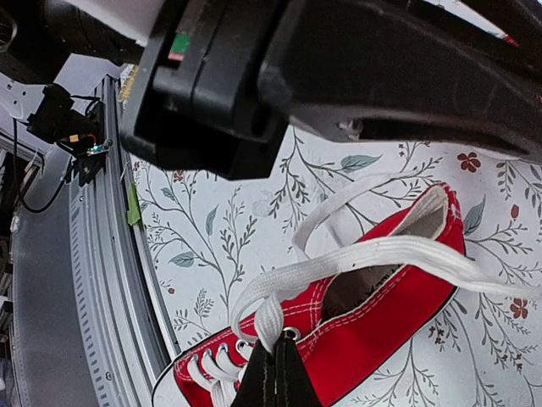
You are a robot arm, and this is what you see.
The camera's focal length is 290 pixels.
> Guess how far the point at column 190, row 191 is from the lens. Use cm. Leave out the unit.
28.2
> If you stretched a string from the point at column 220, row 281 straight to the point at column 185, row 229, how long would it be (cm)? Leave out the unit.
6.8
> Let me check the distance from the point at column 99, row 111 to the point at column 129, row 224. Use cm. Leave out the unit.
29.1
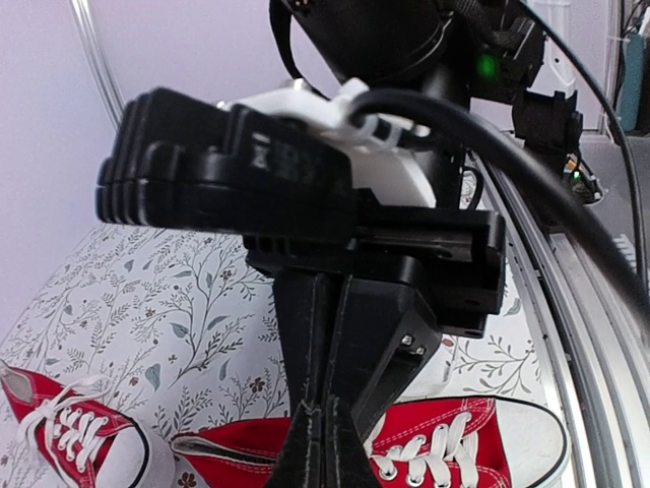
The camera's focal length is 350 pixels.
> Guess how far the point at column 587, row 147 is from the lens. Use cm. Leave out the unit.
48.2
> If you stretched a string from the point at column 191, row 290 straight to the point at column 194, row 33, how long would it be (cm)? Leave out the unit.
48.0
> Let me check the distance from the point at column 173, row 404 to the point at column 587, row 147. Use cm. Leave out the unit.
72.0
